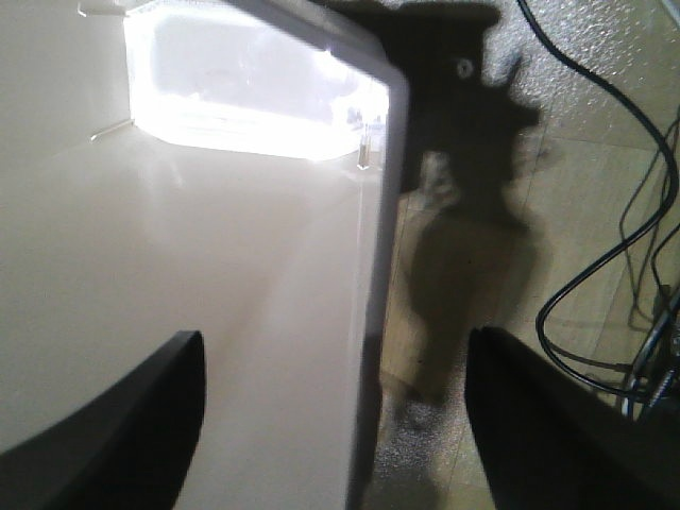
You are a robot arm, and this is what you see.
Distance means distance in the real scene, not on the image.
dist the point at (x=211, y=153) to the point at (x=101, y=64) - 0.138 meters
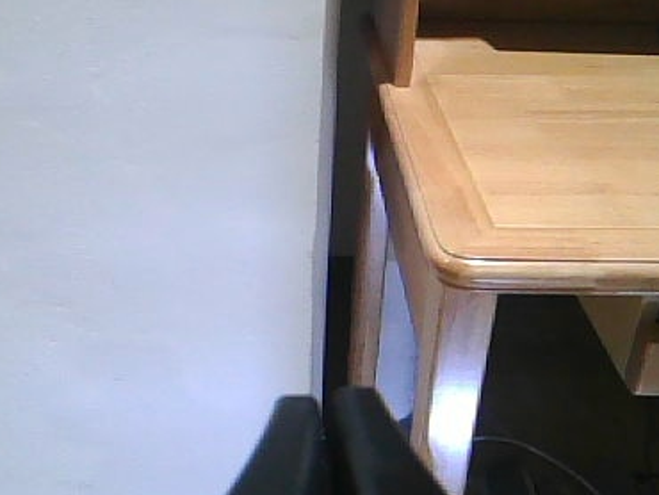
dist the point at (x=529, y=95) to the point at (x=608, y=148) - 0.118 meters
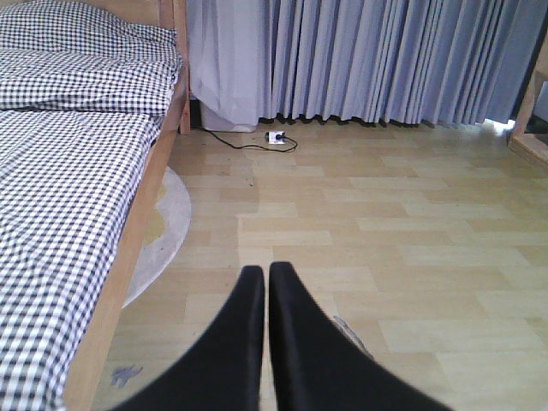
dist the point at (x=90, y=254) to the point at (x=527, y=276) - 1.527 meters
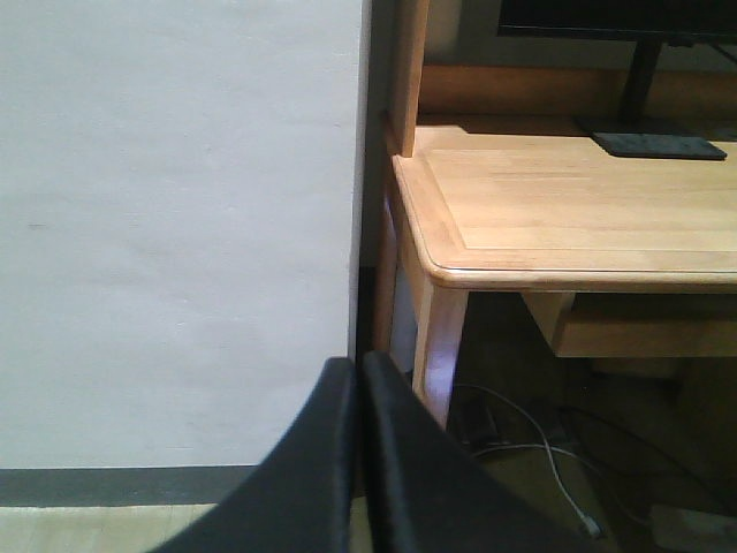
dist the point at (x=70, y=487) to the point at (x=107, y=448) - 0.122 meters
